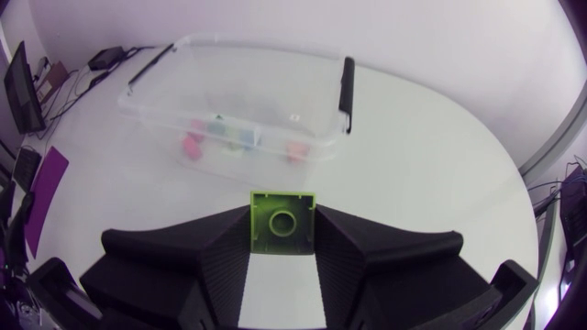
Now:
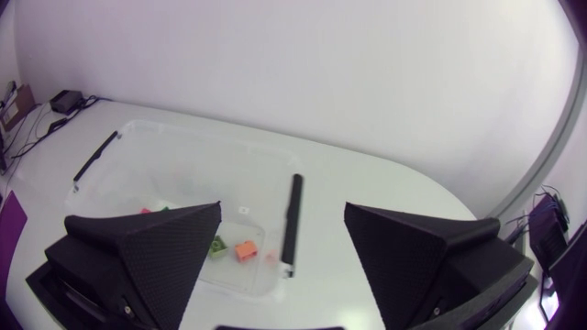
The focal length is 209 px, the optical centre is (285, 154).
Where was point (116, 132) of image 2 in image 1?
[172, 44]
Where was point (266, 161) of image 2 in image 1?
[318, 56]
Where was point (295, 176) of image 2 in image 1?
[347, 58]
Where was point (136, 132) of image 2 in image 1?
[191, 48]
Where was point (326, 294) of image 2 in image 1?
[375, 202]
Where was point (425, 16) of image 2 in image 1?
out of view
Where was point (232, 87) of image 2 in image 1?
[278, 17]
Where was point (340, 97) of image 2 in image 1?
[382, 23]
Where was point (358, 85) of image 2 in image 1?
[398, 12]
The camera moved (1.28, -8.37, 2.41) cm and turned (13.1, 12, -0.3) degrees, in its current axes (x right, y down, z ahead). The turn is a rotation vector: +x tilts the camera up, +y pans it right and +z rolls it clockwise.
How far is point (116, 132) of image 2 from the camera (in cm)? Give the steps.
Same point in image 1: (172, 44)
Lens distortion: too large to triangulate
Depth by eye ≈ 23.9 cm
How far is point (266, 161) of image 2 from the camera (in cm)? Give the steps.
Same point in image 1: (318, 56)
Lens distortion: too large to triangulate
Depth by eye ≈ 27.9 cm
